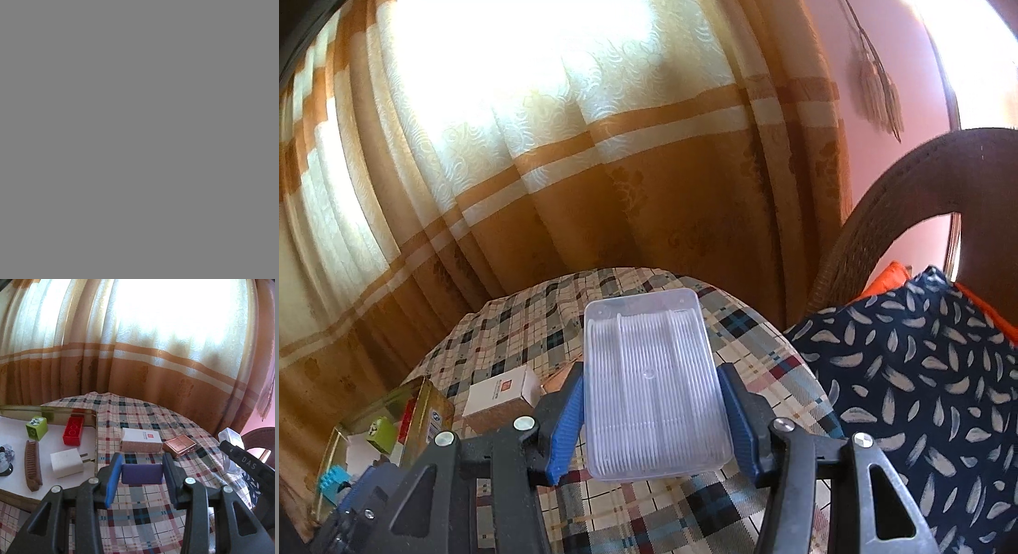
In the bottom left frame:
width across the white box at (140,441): 1.9in
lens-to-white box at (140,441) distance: 9.3in
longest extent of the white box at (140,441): 3.1in
